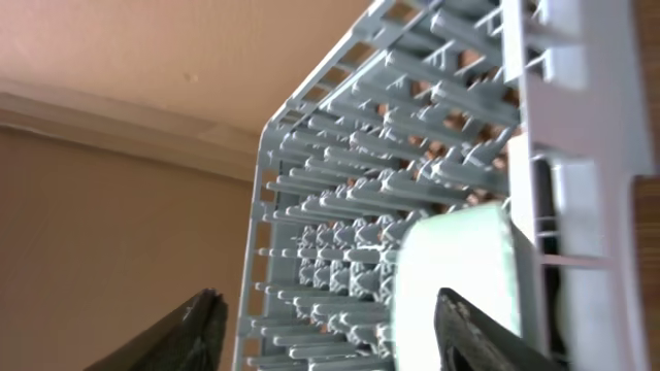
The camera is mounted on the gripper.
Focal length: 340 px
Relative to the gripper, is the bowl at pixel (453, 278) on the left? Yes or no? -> No
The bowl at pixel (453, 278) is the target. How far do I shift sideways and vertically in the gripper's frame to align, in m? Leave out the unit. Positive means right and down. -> 0.054, 0.027
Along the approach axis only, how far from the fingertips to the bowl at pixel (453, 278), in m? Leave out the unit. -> 0.041
